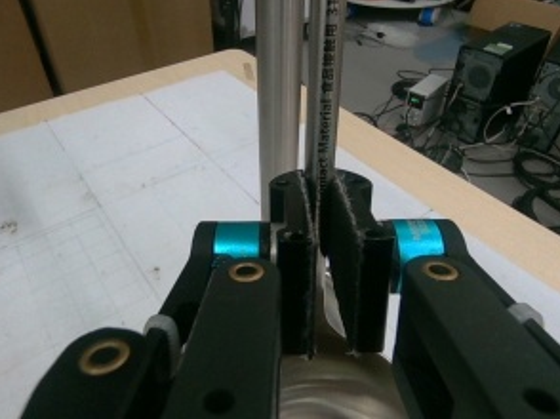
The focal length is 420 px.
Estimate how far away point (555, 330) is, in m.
0.299
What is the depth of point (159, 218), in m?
0.392
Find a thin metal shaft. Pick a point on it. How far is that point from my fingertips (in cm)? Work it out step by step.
Where the fingertips would meet: at (306, 214), depth ≈ 11.2 cm
Thin metal shaft: at (284, 48), depth ≈ 15.8 cm
Forward = object depth - fingertip depth = 15.8 - 11.2 = 4.6 cm
Right of the fingertips ≈ -0.5 cm
Down from the fingertips ≈ -6.0 cm
Total distance = √(forward² + right² + down²) = √(4.6² + (-0.5)² + (-6.0)²) = 7.6 cm
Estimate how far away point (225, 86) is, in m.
0.600
